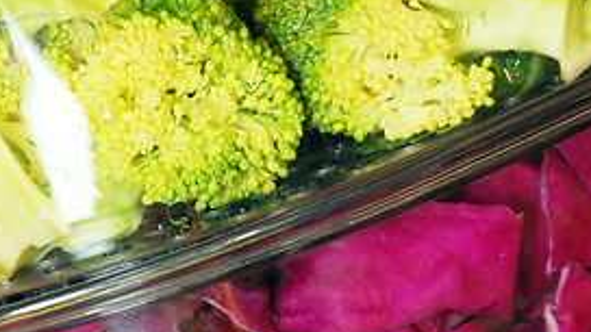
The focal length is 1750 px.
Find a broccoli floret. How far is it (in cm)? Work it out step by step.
Pixel: (181, 96)
Endpoints: (55, 24), (283, 174)
Size in pixels = sqrt((283 - 55)^2 + (174 - 24)^2) = 273 px
Physical size: about 4.9 cm
Distance from the camera = focal length * physical size / size in pixels = 1750 * 4.9 / 273 = 31.4 cm
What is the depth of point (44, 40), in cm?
31.1
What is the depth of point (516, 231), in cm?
33.8
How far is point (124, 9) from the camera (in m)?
0.309
